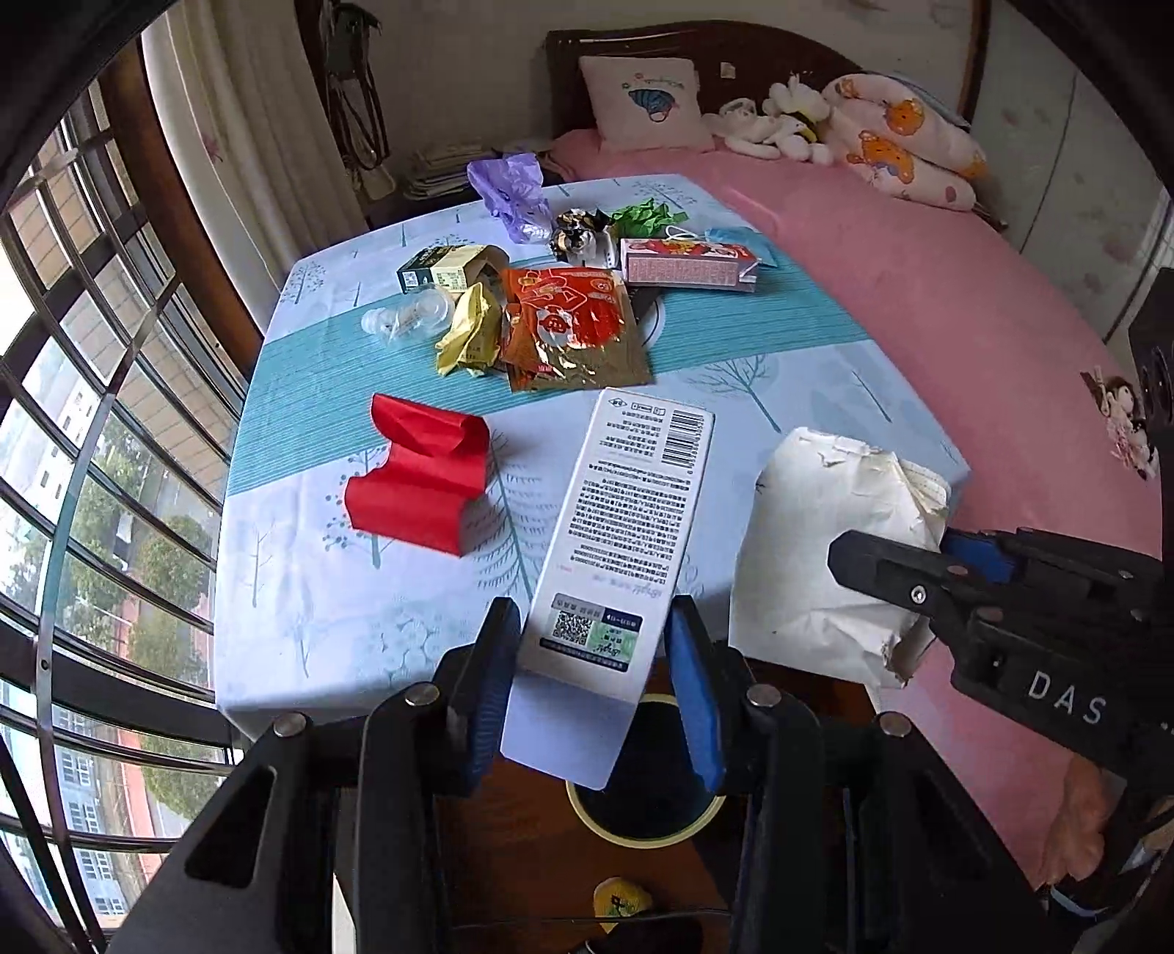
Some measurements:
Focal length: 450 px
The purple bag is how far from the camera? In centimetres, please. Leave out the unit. 47.4
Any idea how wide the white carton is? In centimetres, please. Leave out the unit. 3.5
